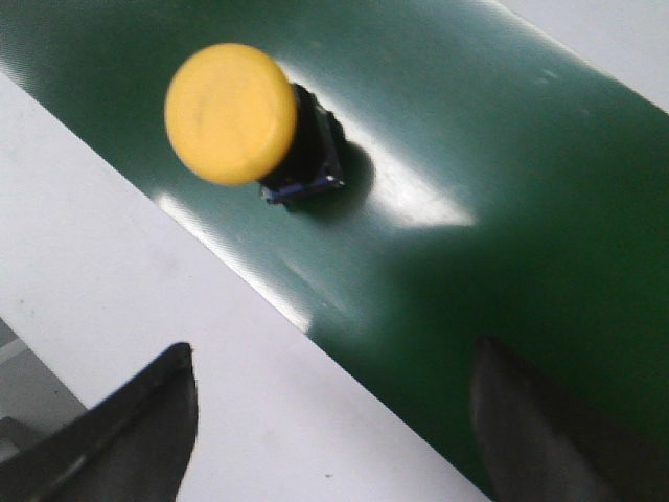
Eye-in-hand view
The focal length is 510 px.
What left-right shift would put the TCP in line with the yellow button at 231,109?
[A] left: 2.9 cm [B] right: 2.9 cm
A
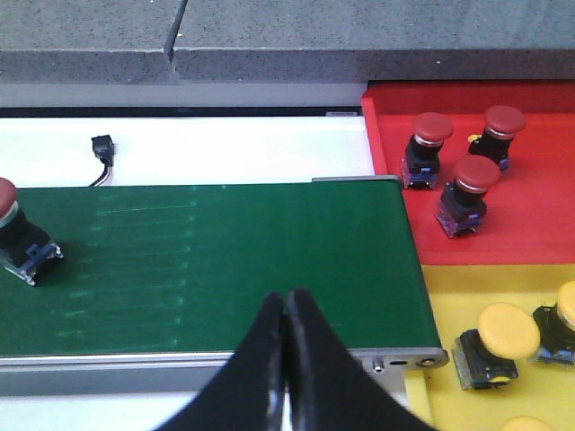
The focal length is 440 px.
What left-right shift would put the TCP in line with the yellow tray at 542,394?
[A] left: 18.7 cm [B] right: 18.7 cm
B
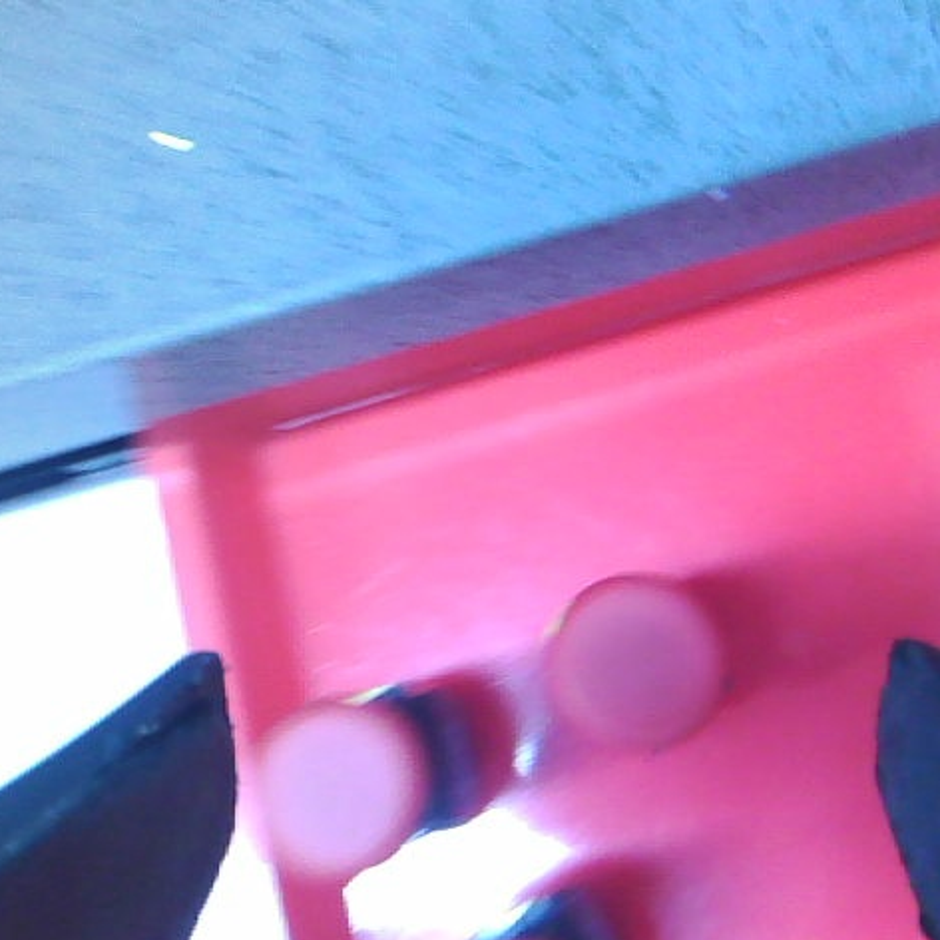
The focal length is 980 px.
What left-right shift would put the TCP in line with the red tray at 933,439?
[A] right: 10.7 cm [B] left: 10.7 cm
A
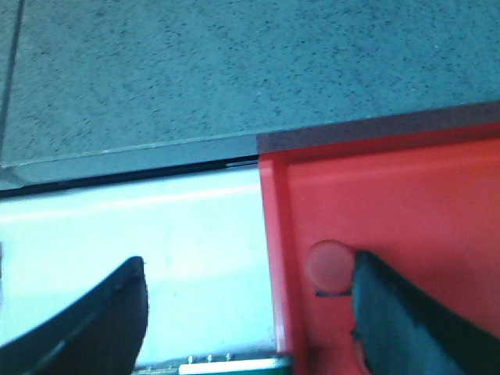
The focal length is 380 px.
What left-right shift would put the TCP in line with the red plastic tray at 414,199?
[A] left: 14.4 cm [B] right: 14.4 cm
B
